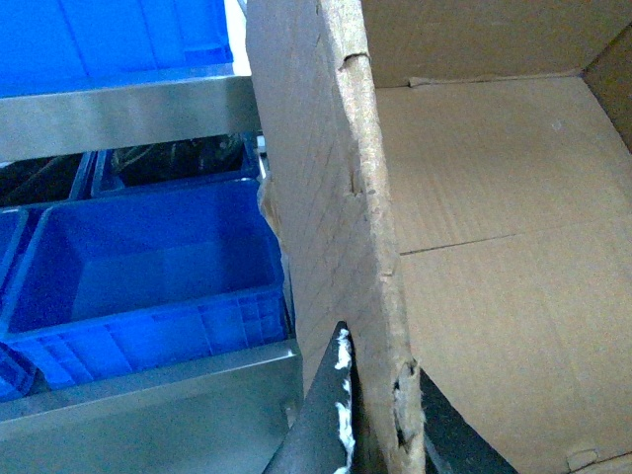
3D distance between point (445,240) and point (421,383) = 23.2 cm.
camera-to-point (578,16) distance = 30.9 cm.
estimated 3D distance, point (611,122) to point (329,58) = 38.8 cm.
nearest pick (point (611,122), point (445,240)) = Point (445,240).
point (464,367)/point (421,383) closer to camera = Point (421,383).
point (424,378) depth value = 7.1 cm.
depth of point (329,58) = 8.6 cm.
